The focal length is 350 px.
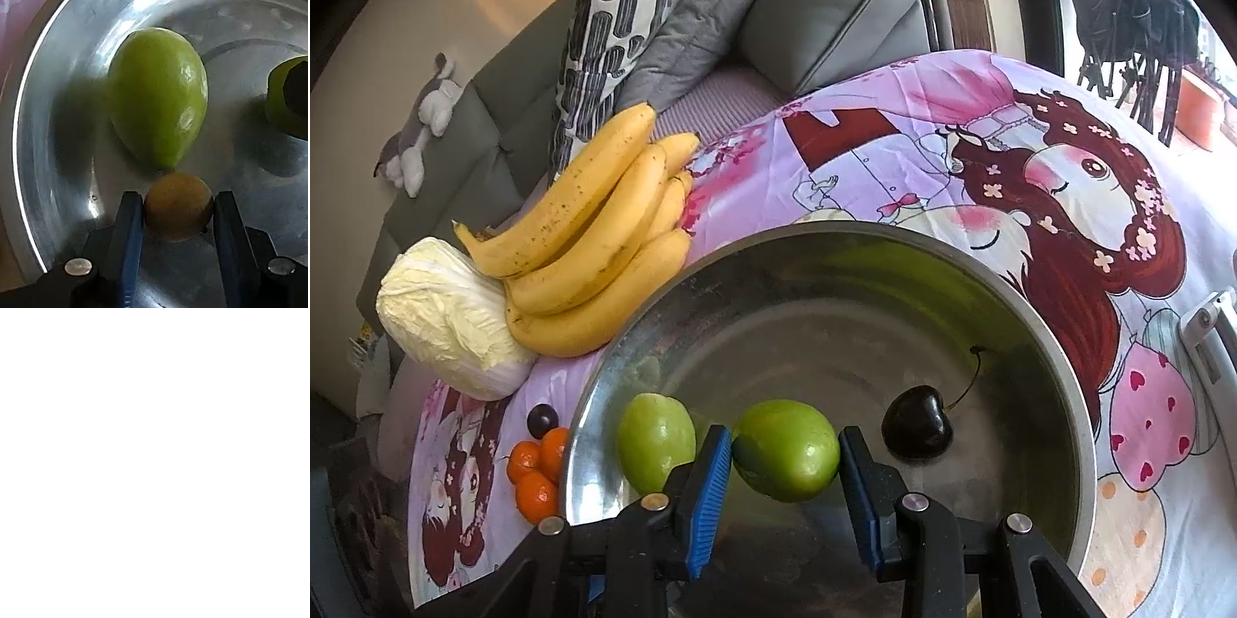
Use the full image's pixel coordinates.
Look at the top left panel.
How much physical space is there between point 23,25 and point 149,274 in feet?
0.44

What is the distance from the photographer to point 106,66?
0.15m

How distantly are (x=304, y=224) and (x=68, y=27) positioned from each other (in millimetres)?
134

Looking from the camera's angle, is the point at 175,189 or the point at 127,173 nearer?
the point at 175,189

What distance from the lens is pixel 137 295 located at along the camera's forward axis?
12.6 centimetres

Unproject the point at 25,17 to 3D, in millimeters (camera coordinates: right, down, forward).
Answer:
(-69, -70, 163)

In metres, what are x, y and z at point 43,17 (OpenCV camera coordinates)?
(-0.045, -0.054, 0.126)

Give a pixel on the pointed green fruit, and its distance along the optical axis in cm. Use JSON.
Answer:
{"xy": [159, 96], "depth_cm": 12.1}

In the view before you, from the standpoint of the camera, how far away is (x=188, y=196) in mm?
118

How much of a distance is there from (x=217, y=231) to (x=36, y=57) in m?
0.09

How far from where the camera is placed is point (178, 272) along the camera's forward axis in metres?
0.13

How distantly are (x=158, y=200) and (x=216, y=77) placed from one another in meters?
0.07

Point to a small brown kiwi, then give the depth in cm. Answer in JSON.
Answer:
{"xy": [178, 206], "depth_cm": 11.7}

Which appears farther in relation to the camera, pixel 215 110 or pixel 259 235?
pixel 215 110

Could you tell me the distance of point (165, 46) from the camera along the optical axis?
124 mm

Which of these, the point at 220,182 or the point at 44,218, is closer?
the point at 44,218

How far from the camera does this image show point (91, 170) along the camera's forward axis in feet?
0.46

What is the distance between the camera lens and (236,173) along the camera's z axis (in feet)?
0.49

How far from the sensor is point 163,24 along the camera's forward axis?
0.16m

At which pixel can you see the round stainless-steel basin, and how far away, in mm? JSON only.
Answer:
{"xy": [41, 65], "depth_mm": 125}
